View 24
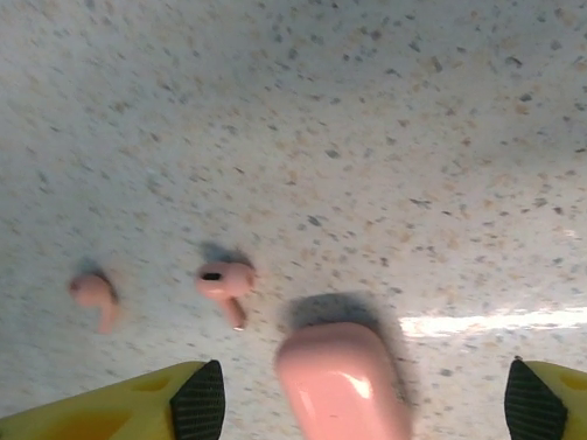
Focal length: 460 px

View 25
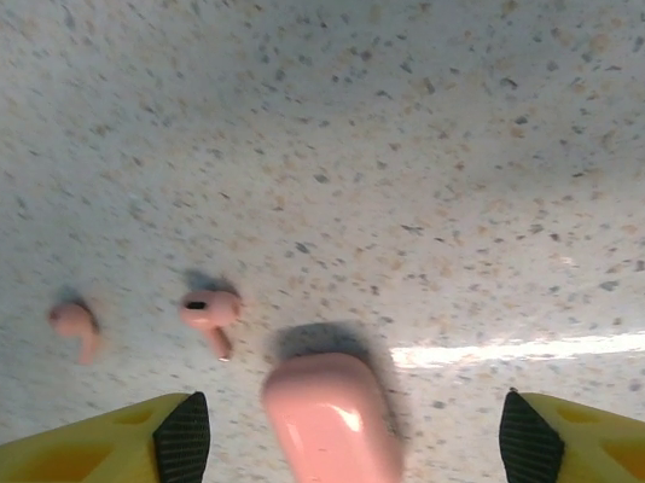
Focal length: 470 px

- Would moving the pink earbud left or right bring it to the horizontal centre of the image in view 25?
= right
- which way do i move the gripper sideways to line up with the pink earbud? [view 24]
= left
